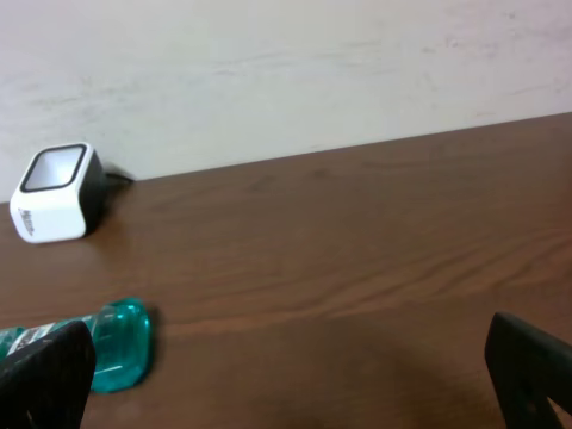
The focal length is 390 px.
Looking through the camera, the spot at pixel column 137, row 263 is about 415 mm away.
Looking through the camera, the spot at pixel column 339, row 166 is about 544 mm away.
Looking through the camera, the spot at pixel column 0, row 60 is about 494 mm away.
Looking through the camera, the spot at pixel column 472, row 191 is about 442 mm away.
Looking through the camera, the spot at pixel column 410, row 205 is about 436 mm away.
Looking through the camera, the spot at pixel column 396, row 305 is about 314 mm away.
